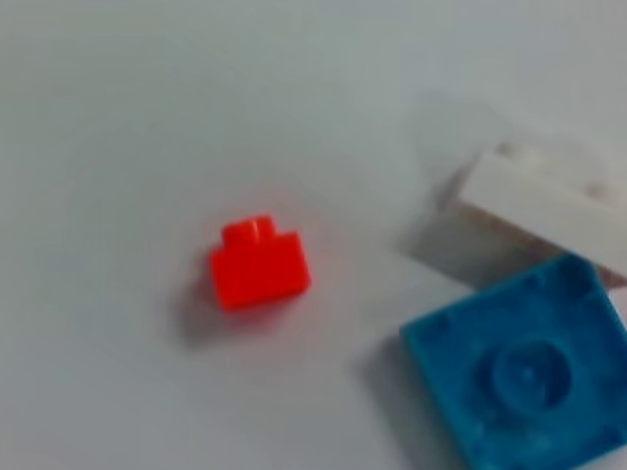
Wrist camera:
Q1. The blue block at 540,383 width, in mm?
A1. 32 mm or so.

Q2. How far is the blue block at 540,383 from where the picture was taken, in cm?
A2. Maybe 18.3 cm.

